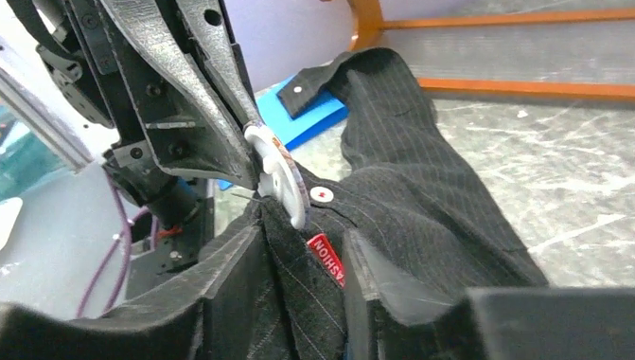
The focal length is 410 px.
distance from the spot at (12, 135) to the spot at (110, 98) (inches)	42.1
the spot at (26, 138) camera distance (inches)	31.2
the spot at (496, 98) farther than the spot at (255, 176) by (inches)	15.8
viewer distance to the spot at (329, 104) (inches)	25.3
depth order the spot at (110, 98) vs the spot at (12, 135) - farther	spot at (12, 135)
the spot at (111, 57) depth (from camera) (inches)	7.5
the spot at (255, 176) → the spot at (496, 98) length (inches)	19.5
